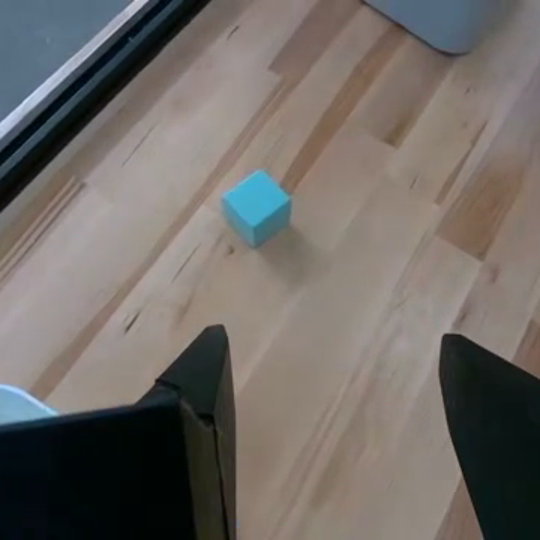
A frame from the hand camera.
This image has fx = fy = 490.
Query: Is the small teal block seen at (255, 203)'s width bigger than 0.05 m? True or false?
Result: False.
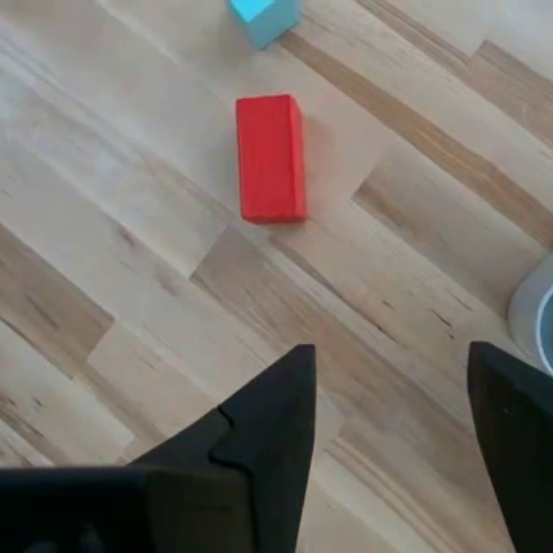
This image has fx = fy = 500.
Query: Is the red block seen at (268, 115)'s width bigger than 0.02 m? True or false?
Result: True.
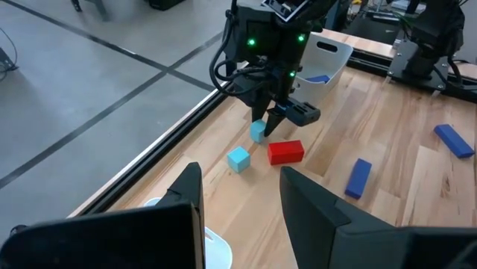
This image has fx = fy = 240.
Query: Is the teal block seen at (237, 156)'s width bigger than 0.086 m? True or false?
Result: False.
